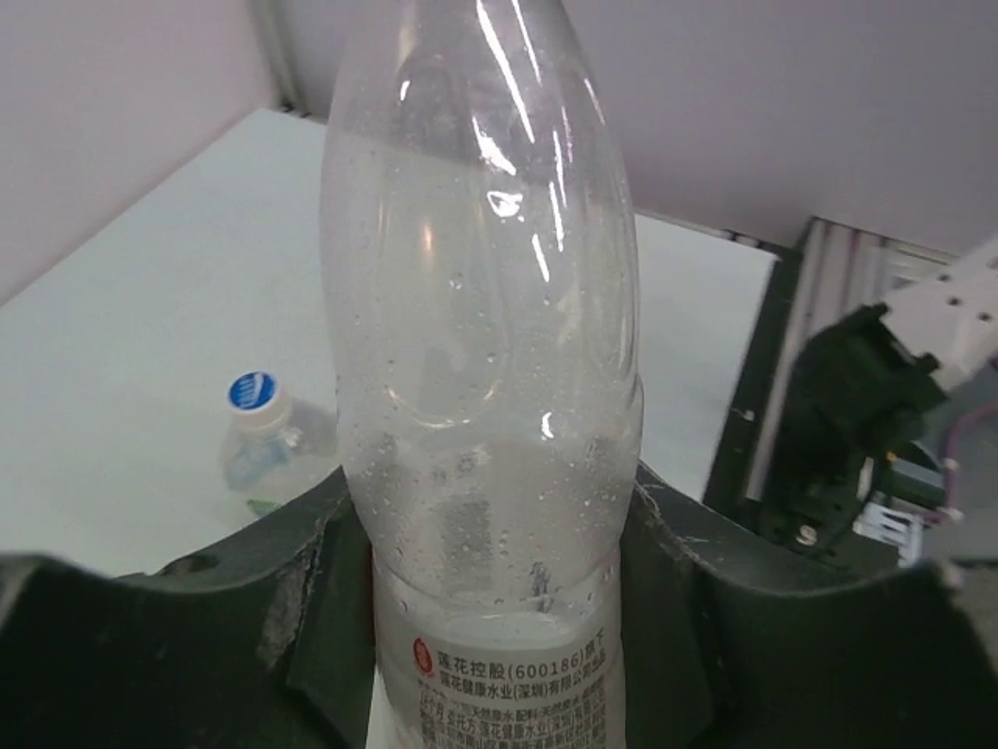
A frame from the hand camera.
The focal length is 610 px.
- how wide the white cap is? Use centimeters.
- roughly 2.8 cm
